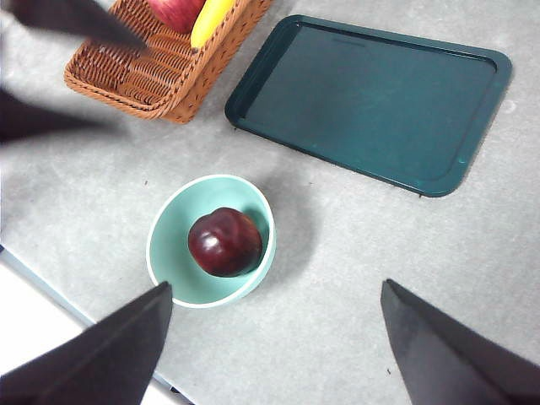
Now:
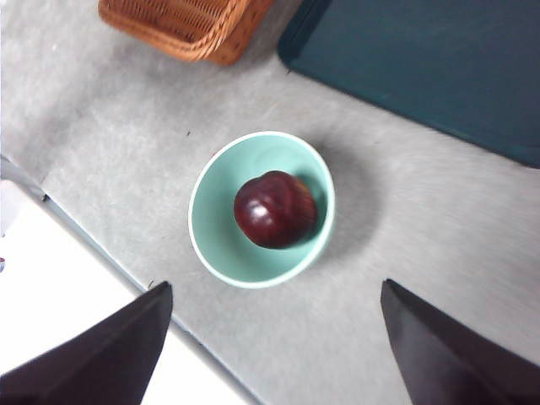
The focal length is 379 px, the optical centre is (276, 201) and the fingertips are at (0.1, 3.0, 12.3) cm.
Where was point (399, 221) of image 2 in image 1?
[330, 246]
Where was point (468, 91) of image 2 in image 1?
[379, 140]
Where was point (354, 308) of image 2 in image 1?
[296, 324]
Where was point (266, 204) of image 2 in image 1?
[216, 234]
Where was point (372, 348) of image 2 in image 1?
[313, 358]
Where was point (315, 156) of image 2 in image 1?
[259, 194]
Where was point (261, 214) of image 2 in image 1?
[213, 244]
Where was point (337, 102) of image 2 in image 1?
[276, 152]
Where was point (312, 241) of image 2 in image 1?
[258, 267]
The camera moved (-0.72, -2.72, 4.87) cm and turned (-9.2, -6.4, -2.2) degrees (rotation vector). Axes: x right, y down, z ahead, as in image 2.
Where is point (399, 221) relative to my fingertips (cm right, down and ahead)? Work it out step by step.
Match in image 1: (330, 246)
Lens distortion: small
Without the rotation = (330, 246) rotated by (9.2, 6.4, 2.2) degrees = (373, 188)
Disparity in y = 188 - 221 = -33 px
Pixels from centre = 188 - 201 = -13 px
Depth = (focal length × move down - pixels from centre × move ahead) / disparity = (379 × (-2.72) - (-13) × 4.87) / (-33) = (-1030.88 - (-63.31)) / (-33) = -967.57 / (-33) = 29.3 cm
Right of the camera = (x - centre x) × depth / focal length = (399 - 276) × 29.3 / 379 = 9.5 cm
Down from the camera = (y - centre y) × depth / focal length = (221 - 201) × 29.3 / 379 = 1.5 cm
From the fingertips = (right, down, depth) - fingertips = (9.5, 1.5, 29.3) - (0.1, 3.0, 12.3) = (9.4, -1.5, 17.0) cm
Would closing now pinch that exact spot? no
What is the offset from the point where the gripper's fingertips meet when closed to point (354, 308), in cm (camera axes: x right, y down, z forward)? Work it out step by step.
Match in image 1: (296, 324)
Lens distortion: small
Without the rotation = (296, 324) rotated by (9.2, 6.4, 2.2) degrees = (334, 262)
Disparity in y = 262 - 308 = -46 px
Pixels from centre = 262 - 201 = 61 px
Depth = (focal length × move down - pixels from centre × move ahead) / disparity = (379 × (-2.72) - 61 × 4.87) / (-46) = (-1030.88 - 297.07) / (-46) = -1327.95 / (-46) = 28.9 cm
Right of the camera = (x - centre x) × depth / focal length = (354 - 276) × 28.9 / 379 = 5.9 cm
Down from the camera = (y - centre y) × depth / focal length = (308 - 201) × 28.9 / 379 = 8.2 cm
From the fingertips = (right, down, depth) - fingertips = (5.9, 8.2, 28.9) - (0.1, 3.0, 12.3) = (5.8, 5.2, 16.6) cm
Would closing now pinch that exact spot? no
